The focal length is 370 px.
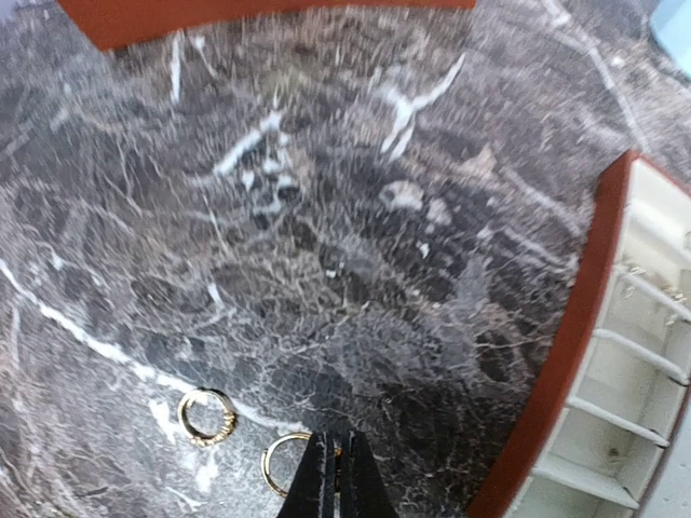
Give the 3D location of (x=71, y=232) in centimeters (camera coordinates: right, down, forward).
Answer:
(-13.2, -1.4, 15.3)

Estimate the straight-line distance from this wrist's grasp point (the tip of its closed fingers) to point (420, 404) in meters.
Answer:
0.04

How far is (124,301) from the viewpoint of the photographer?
14.1 cm

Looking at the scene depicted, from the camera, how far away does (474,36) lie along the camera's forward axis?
0.513ft

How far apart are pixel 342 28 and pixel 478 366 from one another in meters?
0.17

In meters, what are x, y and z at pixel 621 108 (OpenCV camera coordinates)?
(0.148, -0.078, 0.140)

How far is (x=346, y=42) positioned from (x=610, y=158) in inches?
5.47

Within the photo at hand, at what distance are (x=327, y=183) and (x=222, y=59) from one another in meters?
0.09

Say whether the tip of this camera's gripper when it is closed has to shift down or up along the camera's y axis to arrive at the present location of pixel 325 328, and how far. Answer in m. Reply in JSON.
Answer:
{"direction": "up", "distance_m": 0.027}

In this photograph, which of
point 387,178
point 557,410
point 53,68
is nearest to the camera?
point 557,410

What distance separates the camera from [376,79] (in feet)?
0.51

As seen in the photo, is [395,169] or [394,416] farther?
[395,169]

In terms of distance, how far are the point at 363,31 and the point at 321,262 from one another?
0.394ft

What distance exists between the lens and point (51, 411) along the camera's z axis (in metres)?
0.13

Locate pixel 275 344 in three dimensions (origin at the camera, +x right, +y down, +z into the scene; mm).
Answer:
(-22, 31, 132)

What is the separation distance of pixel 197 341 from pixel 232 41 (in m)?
0.15

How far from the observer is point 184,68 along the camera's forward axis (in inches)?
6.63

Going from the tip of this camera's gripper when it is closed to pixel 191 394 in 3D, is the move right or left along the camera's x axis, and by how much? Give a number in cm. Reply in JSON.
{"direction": "left", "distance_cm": 5.5}

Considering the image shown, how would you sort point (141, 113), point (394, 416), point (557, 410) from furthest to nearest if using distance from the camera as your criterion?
point (141, 113), point (394, 416), point (557, 410)

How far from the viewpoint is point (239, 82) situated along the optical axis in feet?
0.53

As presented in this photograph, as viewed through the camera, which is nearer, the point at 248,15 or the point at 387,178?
the point at 387,178

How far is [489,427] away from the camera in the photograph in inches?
4.61

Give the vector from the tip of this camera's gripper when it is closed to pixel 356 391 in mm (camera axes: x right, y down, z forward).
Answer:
(7, -6, 32)

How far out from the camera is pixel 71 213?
15.6 cm

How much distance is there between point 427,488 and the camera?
114 millimetres

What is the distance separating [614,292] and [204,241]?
170 millimetres
